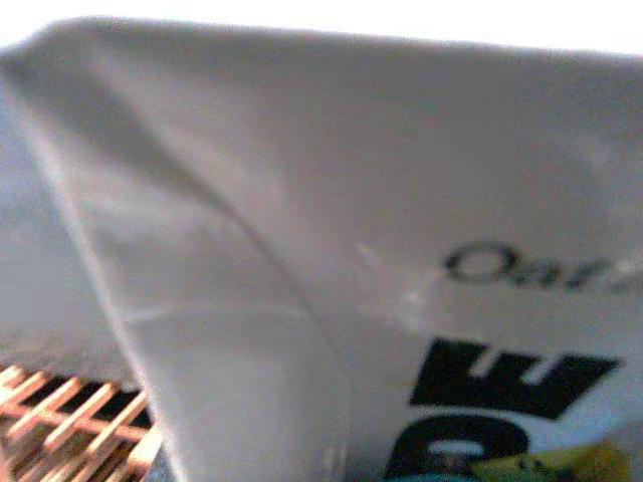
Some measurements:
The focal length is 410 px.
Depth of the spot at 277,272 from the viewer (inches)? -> 2.5
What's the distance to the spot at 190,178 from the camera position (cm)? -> 6.9
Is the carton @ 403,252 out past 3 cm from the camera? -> Yep.
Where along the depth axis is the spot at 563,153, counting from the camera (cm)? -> 5.6
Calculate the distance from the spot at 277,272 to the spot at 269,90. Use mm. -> 28
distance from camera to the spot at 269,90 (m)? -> 0.064
